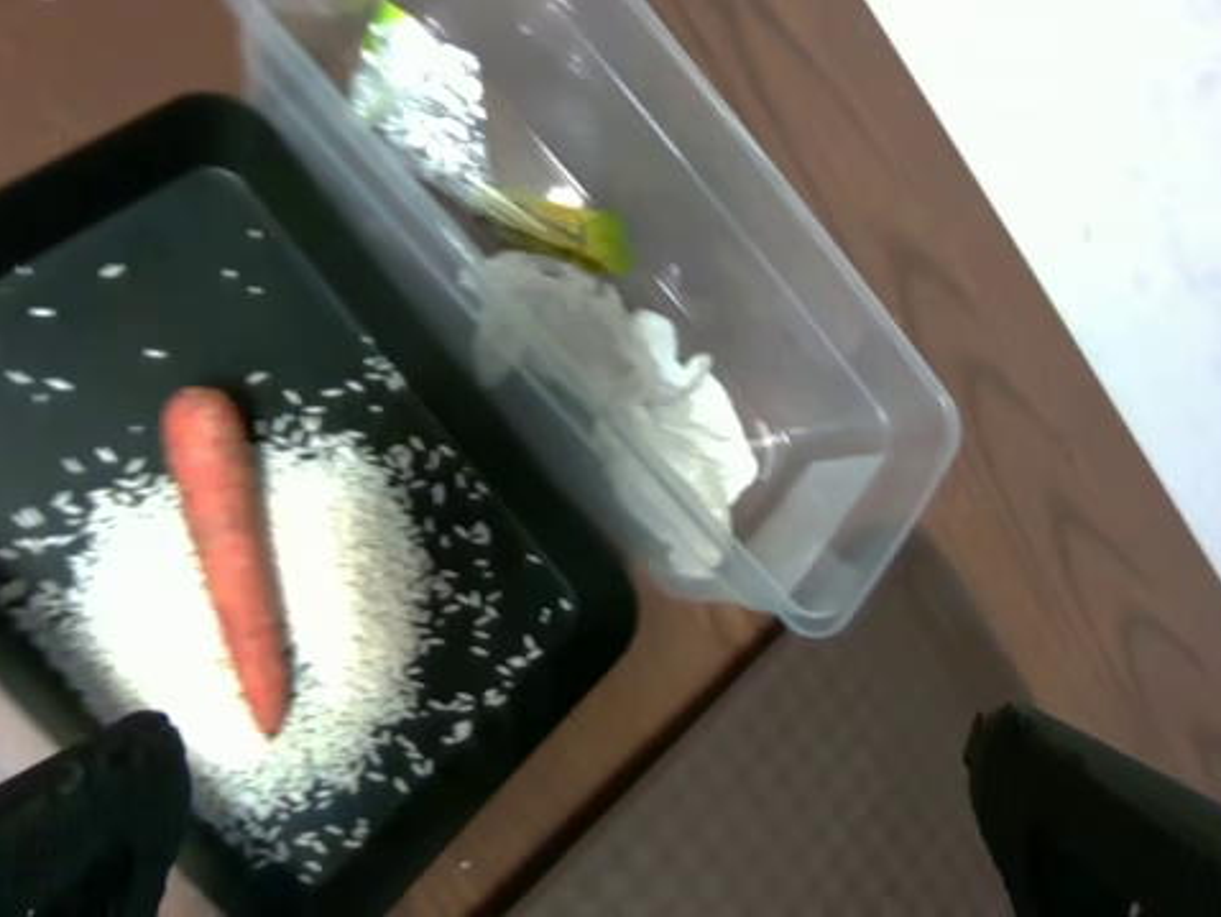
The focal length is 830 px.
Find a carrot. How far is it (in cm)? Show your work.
Pixel: (205, 443)
Endpoints: (192, 389), (283, 719)
Apparent size = √((283 − 192)² + (719 − 389)²) = 342 px
Actual size ≈ 12.6 cm
Depth = focal length × actual size / apparent size = 830 × 12.6 / 342 = 30.6 cm
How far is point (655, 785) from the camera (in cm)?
38.4
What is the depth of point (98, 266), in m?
0.313
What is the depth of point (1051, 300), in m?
0.560
